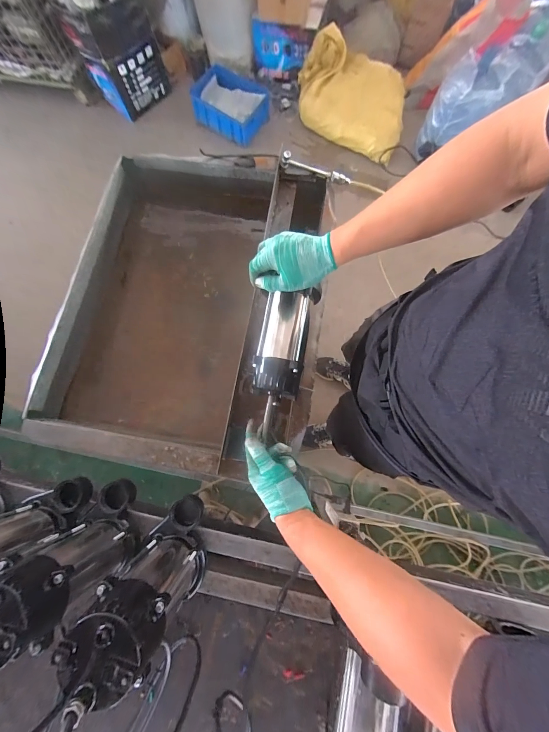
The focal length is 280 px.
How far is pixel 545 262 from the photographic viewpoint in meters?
0.195

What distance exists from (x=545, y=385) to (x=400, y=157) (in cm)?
190.8

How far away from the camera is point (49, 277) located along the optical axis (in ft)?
4.764

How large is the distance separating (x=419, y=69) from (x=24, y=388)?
2.616m

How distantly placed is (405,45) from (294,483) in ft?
7.906

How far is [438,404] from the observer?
11.21 inches

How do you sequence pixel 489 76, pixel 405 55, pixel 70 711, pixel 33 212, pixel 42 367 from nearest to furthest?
pixel 70 711 → pixel 42 367 → pixel 489 76 → pixel 33 212 → pixel 405 55

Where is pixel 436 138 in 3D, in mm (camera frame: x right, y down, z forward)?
(823, -1159, 1415)

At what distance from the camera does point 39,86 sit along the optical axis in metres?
1.525

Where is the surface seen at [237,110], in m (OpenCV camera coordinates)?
(-0.214, -1.482, 1.616)

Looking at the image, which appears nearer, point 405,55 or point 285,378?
point 285,378

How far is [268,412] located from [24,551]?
0.437m

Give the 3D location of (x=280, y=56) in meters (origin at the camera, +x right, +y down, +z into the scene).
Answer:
(0.031, -1.718, 1.544)

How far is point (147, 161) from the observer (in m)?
0.721

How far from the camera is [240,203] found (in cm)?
78.8

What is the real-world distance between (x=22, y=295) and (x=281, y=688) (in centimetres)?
182.4

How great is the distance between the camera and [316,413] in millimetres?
1286

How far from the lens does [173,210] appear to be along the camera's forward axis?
0.811m

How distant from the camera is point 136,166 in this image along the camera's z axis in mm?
721

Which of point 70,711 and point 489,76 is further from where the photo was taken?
point 489,76

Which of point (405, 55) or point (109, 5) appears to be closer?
point (109, 5)

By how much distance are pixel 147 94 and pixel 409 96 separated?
1.475 meters

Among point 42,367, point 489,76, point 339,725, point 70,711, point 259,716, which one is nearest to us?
point 70,711
